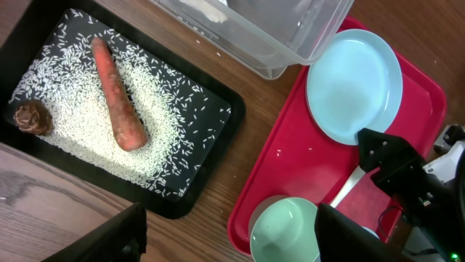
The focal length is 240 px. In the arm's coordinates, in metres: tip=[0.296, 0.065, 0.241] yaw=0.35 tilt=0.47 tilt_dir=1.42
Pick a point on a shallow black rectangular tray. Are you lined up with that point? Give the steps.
Shallow black rectangular tray: at (22, 46)
Where the gripper would land: (190, 146)
Gap right in the image ≈ -0.191 m
Gap up in the image ≈ 0.119 m
Image right, in the arm's axes = (cos(yaw), sin(yaw)) = (cos(0.35), sin(0.35)) = (0.939, 0.343)
Image up, in the arm's axes = (-sin(yaw), cos(yaw)) = (-0.343, 0.939)
Move = gap right × image right + gap up × image up = -0.191 × (0.939, 0.343) + 0.119 × (-0.343, 0.939) = (-0.220, 0.046) m
Target = tip + move = (0.296, 0.065) + (-0.220, 0.046) = (0.076, 0.111) m
Length of the move = √((-0.220)² + 0.046²) = 0.225 m
Lined up (within 0.02 m)? 0.225 ≥ 0.02, so no
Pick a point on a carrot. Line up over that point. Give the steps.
Carrot: at (129, 134)
Where the gripper would land: (190, 146)
Gap right in the image ≈ -0.075 m
Gap up in the image ≈ 0.020 m
Image right, in the arm's axes = (cos(yaw), sin(yaw)) = (cos(0.35), sin(0.35)) = (0.939, 0.343)
Image up, in the arm's axes = (-sin(yaw), cos(yaw)) = (-0.343, 0.939)
Move = gap right × image right + gap up × image up = -0.075 × (0.939, 0.343) + 0.020 × (-0.343, 0.939) = (-0.077, -0.007) m
Target = tip + move = (0.296, 0.065) + (-0.077, -0.007) = (0.219, 0.058) m
Length of the move = √((-0.077)² + (-0.007)²) = 0.077 m
Lined up already (within 0.02 m)? 0.077 ≥ 0.02, so no
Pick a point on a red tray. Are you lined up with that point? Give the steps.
Red tray: at (306, 164)
Where the gripper would land: (190, 146)
Gap right in the image ≈ 0.188 m
Gap up in the image ≈ -0.033 m
Image right, in the arm's axes = (cos(yaw), sin(yaw)) = (cos(0.35), sin(0.35)) = (0.939, 0.343)
Image up, in the arm's axes = (-sin(yaw), cos(yaw)) = (-0.343, 0.939)
Move = gap right × image right + gap up × image up = 0.188 × (0.939, 0.343) + (-0.033) × (-0.343, 0.939) = (0.188, 0.033) m
Target = tip + move = (0.296, 0.065) + (0.188, 0.033) = (0.484, 0.098) m
Length of the move = √(0.188² + 0.033²) = 0.191 m
Lined up (within 0.02 m)? 0.191 ≥ 0.02, so no
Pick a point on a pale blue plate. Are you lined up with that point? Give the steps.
Pale blue plate: at (354, 80)
Where the gripper would land: (190, 146)
Gap right in the image ≈ 0.270 m
Gap up in the image ≈ 0.108 m
Image right, in the arm's axes = (cos(yaw), sin(yaw)) = (cos(0.35), sin(0.35)) = (0.939, 0.343)
Image up, in the arm's axes = (-sin(yaw), cos(yaw)) = (-0.343, 0.939)
Move = gap right × image right + gap up × image up = 0.270 × (0.939, 0.343) + 0.108 × (-0.343, 0.939) = (0.216, 0.194) m
Target = tip + move = (0.296, 0.065) + (0.216, 0.194) = (0.512, 0.259) m
Length of the move = √(0.216² + 0.194²) = 0.290 m
Lined up (within 0.02 m)? 0.290 ≥ 0.02, so no
